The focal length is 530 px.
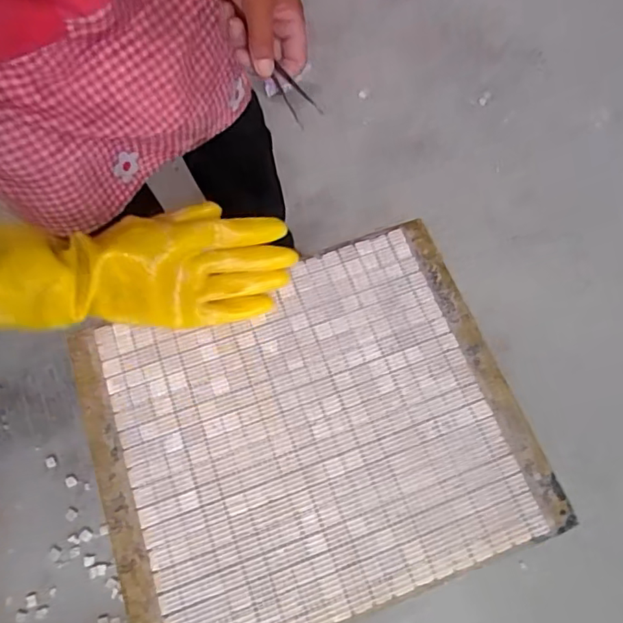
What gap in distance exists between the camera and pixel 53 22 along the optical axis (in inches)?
18.47

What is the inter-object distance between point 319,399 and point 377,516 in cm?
11.3

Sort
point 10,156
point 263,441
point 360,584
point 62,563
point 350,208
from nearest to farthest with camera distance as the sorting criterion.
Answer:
point 360,584 → point 263,441 → point 10,156 → point 62,563 → point 350,208

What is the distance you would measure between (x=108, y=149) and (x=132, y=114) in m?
0.049

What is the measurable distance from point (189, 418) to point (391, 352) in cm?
19.3

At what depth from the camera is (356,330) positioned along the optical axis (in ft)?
1.669

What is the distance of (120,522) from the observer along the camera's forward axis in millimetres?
436

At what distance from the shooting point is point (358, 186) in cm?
122.4

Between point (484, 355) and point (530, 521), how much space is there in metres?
0.156

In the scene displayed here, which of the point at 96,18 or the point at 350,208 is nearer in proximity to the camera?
the point at 96,18

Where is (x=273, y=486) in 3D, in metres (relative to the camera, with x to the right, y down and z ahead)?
(-0.031, 0.149, 0.443)

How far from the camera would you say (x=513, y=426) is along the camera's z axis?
47.0 cm

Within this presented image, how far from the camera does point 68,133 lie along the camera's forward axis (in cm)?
54.3

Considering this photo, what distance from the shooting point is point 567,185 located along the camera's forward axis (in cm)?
119.4

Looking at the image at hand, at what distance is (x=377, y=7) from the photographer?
1418 mm

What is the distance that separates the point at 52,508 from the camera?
869 millimetres

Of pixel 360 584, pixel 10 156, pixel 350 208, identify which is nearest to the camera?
pixel 360 584

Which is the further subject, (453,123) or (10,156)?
(453,123)

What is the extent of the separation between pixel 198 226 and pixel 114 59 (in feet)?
0.662

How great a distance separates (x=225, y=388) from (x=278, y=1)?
12.41 inches

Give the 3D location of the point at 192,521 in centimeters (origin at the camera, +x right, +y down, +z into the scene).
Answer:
(-9.7, 17.3, 43.1)

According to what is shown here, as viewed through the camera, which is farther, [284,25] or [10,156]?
[10,156]

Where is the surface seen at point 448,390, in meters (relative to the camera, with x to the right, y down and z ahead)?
(0.127, 0.074, 0.481)
